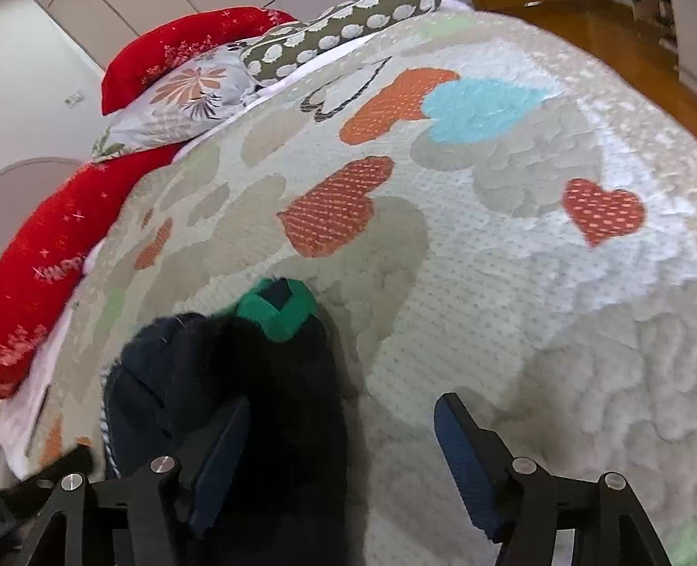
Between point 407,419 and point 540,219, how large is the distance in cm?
10.9

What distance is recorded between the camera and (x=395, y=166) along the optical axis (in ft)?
0.694

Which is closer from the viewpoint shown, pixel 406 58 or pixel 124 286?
pixel 406 58

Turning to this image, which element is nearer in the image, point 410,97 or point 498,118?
point 498,118

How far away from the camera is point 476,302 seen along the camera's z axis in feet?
0.441

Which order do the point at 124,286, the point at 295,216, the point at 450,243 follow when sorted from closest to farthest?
the point at 450,243 < the point at 295,216 < the point at 124,286

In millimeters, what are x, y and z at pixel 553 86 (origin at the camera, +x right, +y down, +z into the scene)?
(148, -145, 180)

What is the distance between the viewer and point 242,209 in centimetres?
29.9

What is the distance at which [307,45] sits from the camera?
51.2 cm

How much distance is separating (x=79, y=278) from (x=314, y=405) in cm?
87.1

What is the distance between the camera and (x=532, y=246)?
134 millimetres

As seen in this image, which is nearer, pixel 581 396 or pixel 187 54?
pixel 581 396

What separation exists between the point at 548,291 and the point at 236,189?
30.9cm

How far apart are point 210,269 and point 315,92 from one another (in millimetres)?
266

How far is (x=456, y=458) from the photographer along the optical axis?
0.277 ft

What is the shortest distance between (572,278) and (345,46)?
1.868ft

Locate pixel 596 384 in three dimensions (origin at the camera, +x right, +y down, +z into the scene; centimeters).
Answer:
(8.8, 3.4, 9.1)

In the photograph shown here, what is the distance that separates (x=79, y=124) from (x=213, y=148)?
6.340ft

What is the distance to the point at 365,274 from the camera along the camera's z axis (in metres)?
0.174

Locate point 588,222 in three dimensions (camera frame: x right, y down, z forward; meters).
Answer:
(0.110, -0.030, 0.125)

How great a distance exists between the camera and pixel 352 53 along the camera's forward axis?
453mm

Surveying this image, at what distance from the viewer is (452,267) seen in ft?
0.493

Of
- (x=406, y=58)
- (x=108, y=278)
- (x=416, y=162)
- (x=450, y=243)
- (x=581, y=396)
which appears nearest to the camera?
(x=581, y=396)
